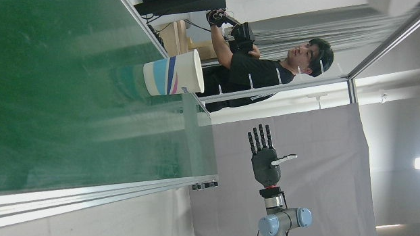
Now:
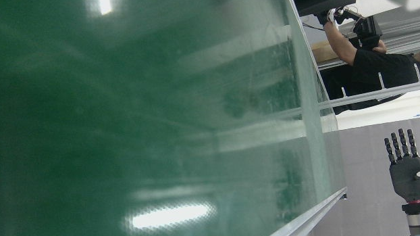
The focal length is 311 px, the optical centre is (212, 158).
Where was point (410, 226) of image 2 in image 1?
[267, 208]
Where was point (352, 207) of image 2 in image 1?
[226, 195]
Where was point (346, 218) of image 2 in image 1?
[220, 204]
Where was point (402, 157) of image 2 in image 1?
[261, 148]
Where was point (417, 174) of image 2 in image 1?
[272, 163]
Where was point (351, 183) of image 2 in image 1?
[225, 173]
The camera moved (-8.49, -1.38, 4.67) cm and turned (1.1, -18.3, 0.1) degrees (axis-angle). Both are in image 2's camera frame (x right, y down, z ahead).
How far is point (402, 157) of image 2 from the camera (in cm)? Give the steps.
In image 1: (261, 148)
Lens distortion: small
Without the rotation = (261, 148) rotated by (-1.1, 18.3, -0.1) degrees = (372, 153)
Shift in x = 372 - 402 = -30 px
Pixels from centre = 372 - 212 = 160 px
Depth = (focal length × move right - pixels from centre × move ahead) / shift = (311 × (-8.49) - 160 × 4.67) / (-30) = (-2640.39 - 747.2) / (-30) = -3387.59 / (-30) = 112.9 cm
